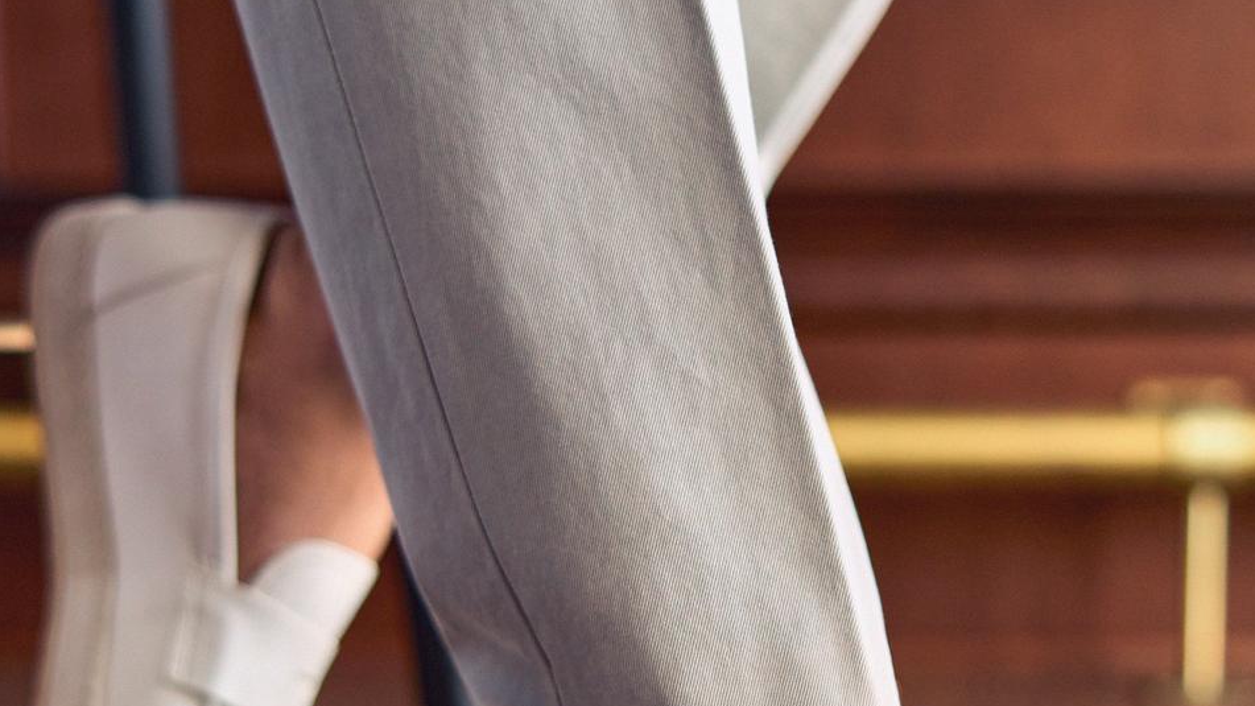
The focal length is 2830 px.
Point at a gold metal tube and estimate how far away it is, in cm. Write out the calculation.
Location: (1205, 591)
Endpoints: (1202, 701), (1209, 482)
Span in pixels = √((1209 − 1202)² + (701 − 482)²) = 219 px
True span ≈ 13.5 cm
Depth = focal length × true span / span in pixels = 2830 × 13.5 / 219 = 174.5 cm
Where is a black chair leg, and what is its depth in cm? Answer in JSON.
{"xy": [160, 177], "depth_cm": 119.2}
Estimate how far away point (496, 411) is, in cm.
73.9
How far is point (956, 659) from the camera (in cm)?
182.8
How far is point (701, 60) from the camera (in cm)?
73.7
